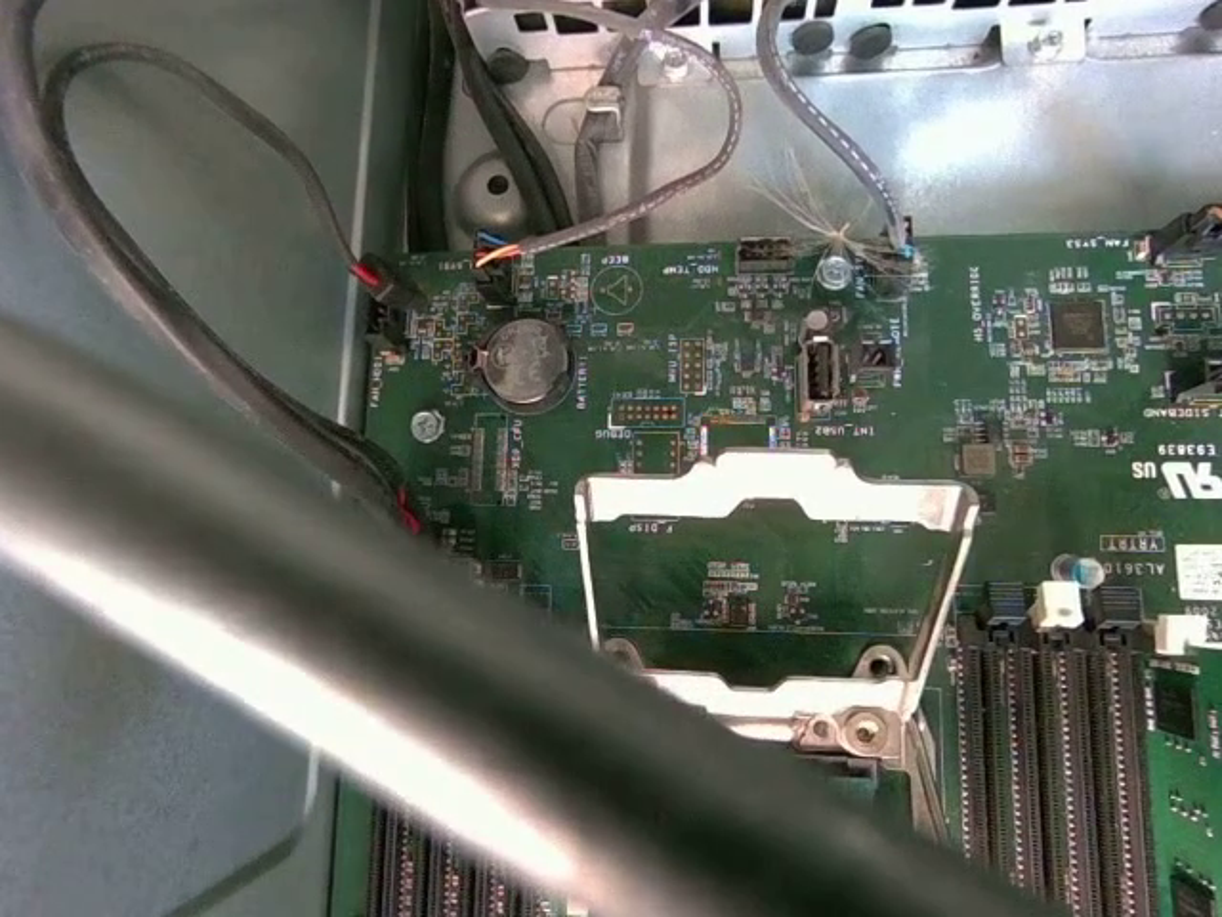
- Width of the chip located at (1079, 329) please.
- 11 mm
